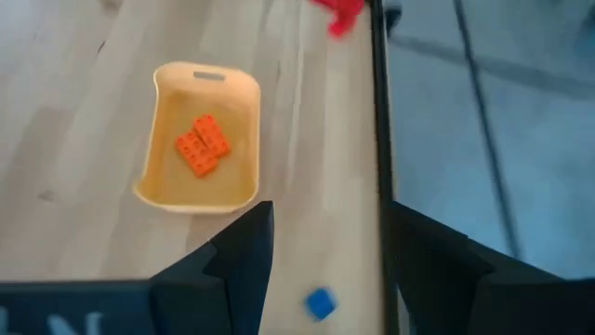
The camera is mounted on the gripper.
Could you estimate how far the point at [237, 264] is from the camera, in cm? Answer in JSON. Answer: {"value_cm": 6.4}
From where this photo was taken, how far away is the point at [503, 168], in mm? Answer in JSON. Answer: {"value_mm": 1789}
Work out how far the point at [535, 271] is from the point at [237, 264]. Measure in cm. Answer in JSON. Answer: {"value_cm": 6.2}
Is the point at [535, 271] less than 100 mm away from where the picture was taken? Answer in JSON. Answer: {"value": true}
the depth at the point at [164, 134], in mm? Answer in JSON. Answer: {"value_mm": 439}
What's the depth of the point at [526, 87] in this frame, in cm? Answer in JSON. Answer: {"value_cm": 218.4}
